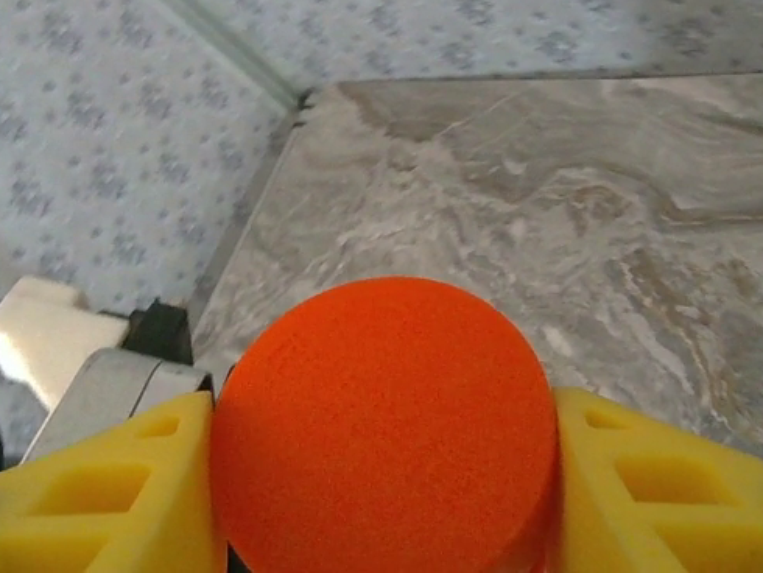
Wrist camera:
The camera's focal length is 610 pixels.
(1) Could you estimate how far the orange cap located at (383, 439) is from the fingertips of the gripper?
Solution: 1.2 cm
